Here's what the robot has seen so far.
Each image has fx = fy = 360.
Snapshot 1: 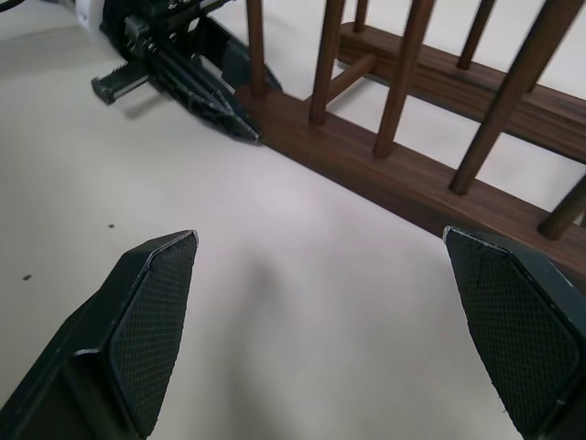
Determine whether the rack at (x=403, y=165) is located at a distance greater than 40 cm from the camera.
no
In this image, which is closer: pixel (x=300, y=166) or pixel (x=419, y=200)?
pixel (x=419, y=200)
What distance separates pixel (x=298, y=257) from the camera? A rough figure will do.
17 cm
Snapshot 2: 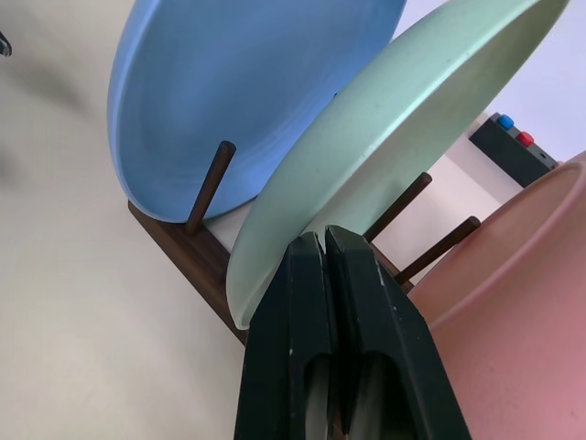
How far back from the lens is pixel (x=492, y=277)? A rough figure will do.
12 cm
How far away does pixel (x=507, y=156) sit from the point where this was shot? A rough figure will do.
51 cm
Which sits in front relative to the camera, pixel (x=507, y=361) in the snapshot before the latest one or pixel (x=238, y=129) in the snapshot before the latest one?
pixel (x=507, y=361) in the snapshot before the latest one
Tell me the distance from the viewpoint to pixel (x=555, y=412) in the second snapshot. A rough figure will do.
8 cm
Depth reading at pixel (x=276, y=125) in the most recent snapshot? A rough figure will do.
24 cm
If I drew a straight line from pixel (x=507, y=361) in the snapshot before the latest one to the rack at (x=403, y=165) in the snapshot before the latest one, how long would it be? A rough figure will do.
12 cm
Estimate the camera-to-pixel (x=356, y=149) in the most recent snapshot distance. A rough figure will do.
8 cm
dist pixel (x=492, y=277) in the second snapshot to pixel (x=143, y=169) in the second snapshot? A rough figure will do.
15 cm
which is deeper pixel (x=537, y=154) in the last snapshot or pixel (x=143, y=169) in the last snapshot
pixel (x=537, y=154) in the last snapshot
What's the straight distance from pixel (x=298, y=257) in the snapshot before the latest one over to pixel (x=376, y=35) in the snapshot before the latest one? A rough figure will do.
19 cm
